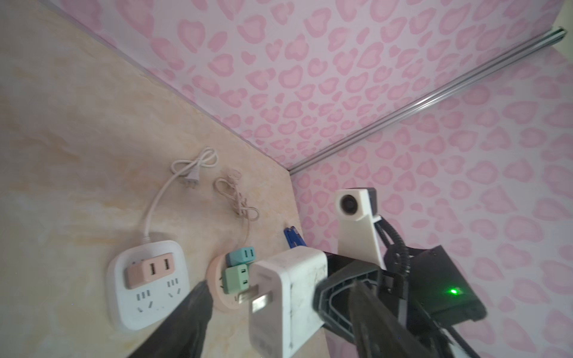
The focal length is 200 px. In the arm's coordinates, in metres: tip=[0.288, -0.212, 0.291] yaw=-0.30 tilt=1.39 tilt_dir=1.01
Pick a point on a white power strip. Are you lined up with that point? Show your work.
White power strip: at (140, 306)
Spot straight below the gripper: (50, 353)
Offset right in the picture: about 0.054 m
Offset up in the picture: about 0.047 m
Picture right, in the arm's axes = (cos(yaw), sin(yaw)) = (cos(-0.30), sin(-0.30)) = (0.955, -0.296)
Picture up, in the arm's axes = (-sin(yaw), cos(yaw)) = (0.296, 0.955)
Move = offset right * picture right + offset up * picture up = 0.054 * (0.955, -0.296) + 0.047 * (0.296, 0.955) = (0.065, 0.029) m
New position = tip + move = (0.288, -0.212) + (0.065, 0.029) = (0.353, -0.183) m
Distance to move = sqrt(0.065^2 + 0.029^2) = 0.071 m
Lined up (within 0.02 m)? 0.071 >= 0.02, so no
